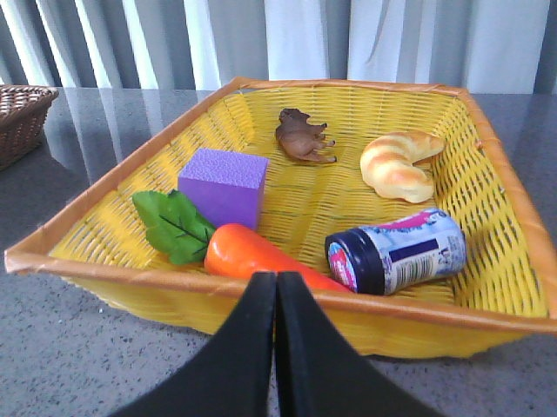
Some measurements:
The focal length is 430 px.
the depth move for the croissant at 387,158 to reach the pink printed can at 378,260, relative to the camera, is closer
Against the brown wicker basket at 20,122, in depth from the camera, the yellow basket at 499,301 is closer.
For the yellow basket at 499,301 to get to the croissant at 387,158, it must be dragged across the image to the left.
